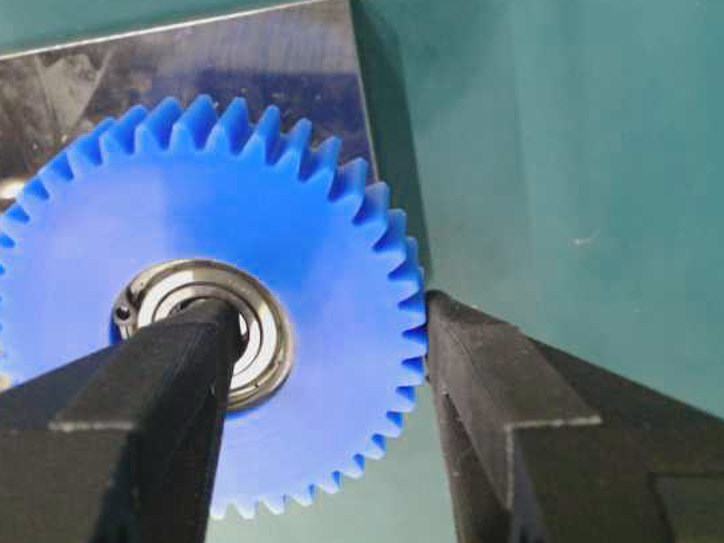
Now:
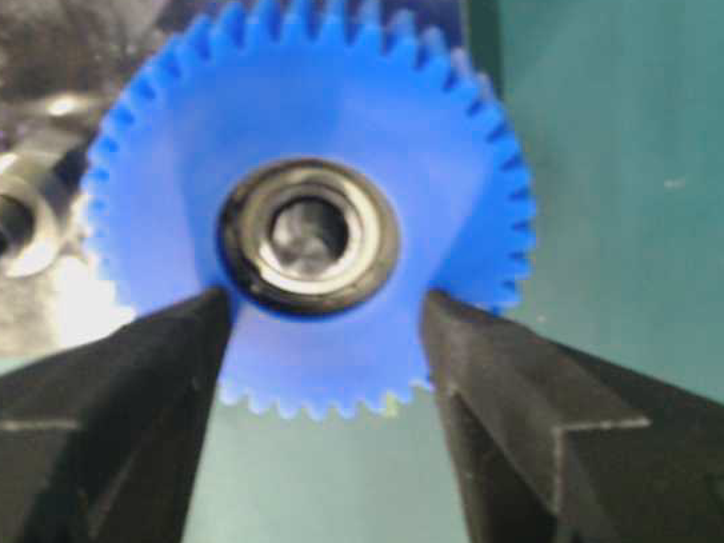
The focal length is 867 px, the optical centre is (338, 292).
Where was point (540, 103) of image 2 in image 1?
[451, 173]
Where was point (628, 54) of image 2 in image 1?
[527, 126]
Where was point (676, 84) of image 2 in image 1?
[574, 152]
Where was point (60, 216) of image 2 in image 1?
hidden
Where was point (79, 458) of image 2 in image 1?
on the gripper
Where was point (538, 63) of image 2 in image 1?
[445, 137]
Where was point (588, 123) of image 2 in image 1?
[497, 190]
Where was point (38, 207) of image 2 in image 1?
out of view
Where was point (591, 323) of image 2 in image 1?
hidden
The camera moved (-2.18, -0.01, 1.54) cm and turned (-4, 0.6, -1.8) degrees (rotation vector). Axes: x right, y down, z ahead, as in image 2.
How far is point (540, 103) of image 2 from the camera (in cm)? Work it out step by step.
Same point in image 1: (451, 173)
Lens distortion: small
Corrected for the turn = (451, 173) rotated by (4, -0.6, 1.8) degrees = (448, 114)
Disparity in x = 448 − 540 = -92 px
Pixels from centre = 448 − 338 = 110 px
Depth = (focal length × move right − pixels from centre × move ahead) / disparity = (867 × (-2.18) − 110 × 1.54) / (-92) = (-1890.06 − 169.4) / (-92) = -2059.46 / (-92) = 22.4 cm
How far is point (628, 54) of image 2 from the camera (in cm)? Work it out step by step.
Same point in image 1: (527, 126)
Lens distortion: small
Corrected for the turn = (527, 126) rotated by (4, -0.6, 1.8) degrees = (527, 69)
Disparity in x = 527 − 628 = -101 px
Pixels from centre = 527 − 338 = 189 px
Depth = (focal length × move right − pixels from centre × move ahead) / disparity = (867 × (-2.18) − 189 × 1.54) / (-101) = (-1890.06 − 291.06) / (-101) = -2181.12 / (-101) = 21.6 cm
